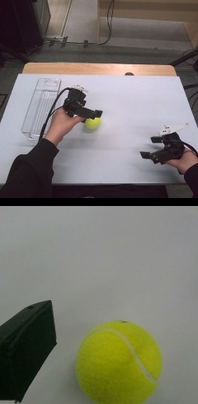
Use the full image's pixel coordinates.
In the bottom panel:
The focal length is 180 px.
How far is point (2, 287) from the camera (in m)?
0.175
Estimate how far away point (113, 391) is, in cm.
11.2
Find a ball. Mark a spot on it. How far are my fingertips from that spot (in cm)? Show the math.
Where the fingertips would meet: at (136, 308), depth ≈ 11.2 cm
Ball: at (119, 363), depth ≈ 11.3 cm
Forward = object depth − fingertip depth = 11.3 − 11.2 = 0.1 cm
Right of the fingertips ≈ -1.1 cm
Down from the fingertips ≈ 3.5 cm
Straight-line distance = √(forward² + right² + down²) = √(0.1² + (-1.1)² + 3.5²) = 3.7 cm
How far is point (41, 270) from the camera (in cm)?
19.3
